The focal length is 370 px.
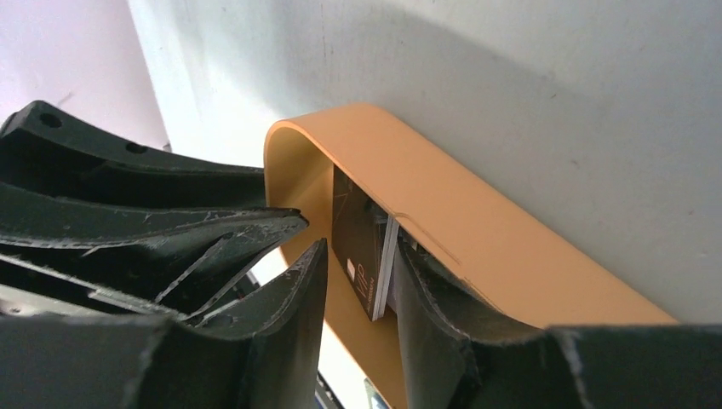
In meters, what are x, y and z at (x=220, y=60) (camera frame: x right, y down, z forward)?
(-0.113, -0.114, 0.289)

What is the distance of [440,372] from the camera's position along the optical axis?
0.062 metres

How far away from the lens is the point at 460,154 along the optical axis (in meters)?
0.134

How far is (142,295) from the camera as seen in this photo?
167 mm

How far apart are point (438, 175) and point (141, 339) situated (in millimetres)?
99

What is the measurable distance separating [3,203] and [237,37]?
171mm

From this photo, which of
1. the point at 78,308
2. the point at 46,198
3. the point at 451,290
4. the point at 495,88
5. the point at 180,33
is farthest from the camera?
the point at 180,33

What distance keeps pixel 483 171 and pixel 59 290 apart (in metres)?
0.180

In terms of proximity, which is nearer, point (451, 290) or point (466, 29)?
point (451, 290)

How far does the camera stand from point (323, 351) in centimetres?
36.7

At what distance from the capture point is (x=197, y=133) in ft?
1.463

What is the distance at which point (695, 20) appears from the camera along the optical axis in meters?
0.074

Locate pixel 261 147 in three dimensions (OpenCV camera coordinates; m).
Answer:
(-0.081, -0.045, 0.289)

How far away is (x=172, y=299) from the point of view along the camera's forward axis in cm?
17.8

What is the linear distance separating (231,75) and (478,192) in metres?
0.238

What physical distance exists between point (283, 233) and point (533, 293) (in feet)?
0.398

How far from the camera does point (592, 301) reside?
0.302 feet

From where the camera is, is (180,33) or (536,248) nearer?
(536,248)

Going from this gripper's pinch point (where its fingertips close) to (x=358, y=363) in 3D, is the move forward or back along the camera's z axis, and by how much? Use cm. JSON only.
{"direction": "forward", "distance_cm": 1.9}

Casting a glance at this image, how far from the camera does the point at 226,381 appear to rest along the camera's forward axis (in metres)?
0.047

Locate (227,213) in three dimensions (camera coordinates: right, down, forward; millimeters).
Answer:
(-62, 4, 166)

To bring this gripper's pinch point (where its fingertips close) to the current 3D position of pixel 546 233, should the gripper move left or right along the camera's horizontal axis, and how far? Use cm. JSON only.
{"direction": "right", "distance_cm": 5.5}

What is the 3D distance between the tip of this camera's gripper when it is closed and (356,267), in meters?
0.035

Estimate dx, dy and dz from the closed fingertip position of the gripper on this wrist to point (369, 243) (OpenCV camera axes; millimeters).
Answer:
(4, 0, 12)

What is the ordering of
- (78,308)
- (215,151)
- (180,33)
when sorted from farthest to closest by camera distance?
(215,151) → (180,33) → (78,308)

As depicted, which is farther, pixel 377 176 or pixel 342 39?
pixel 342 39

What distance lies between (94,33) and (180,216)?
0.530 metres
